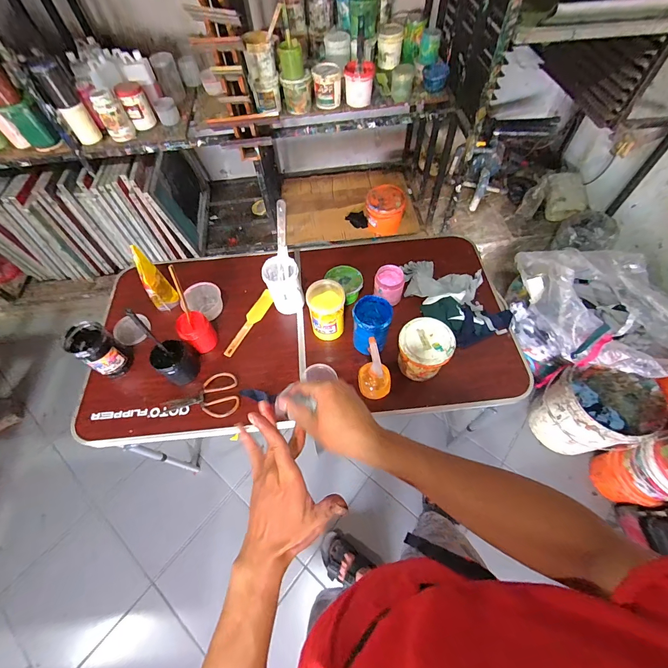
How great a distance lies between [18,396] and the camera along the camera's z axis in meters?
1.588

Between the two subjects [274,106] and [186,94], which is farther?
[186,94]

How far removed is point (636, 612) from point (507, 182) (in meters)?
2.115

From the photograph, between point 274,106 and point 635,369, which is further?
point 274,106

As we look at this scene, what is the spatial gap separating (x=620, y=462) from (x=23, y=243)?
107.61 inches

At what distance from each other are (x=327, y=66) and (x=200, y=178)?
1086 millimetres

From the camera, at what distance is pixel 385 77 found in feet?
4.912

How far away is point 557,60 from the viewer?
4.639 feet

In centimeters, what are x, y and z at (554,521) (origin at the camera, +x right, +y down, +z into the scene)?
(22.1, 18.8, 33.2)

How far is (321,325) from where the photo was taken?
2.899 ft

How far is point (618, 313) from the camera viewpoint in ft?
4.013

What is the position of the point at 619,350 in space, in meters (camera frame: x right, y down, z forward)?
(0.942, 0.054, 1.092)

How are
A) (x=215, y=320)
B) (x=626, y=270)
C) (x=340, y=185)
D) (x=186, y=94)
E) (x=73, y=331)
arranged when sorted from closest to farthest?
(x=73, y=331) → (x=215, y=320) → (x=626, y=270) → (x=186, y=94) → (x=340, y=185)

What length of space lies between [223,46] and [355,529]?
175.9cm

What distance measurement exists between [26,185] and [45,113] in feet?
1.185

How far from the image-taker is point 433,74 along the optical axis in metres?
1.374

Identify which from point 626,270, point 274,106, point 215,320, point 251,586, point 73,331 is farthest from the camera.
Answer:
point 274,106

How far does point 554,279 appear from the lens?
44.60 inches

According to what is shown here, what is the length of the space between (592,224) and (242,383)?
1.960m

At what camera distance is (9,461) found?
147.8 centimetres

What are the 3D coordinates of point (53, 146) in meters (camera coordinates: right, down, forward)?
(-1.168, -0.783, 1.378)

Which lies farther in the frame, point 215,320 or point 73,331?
point 215,320

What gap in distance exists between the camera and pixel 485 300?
980 mm
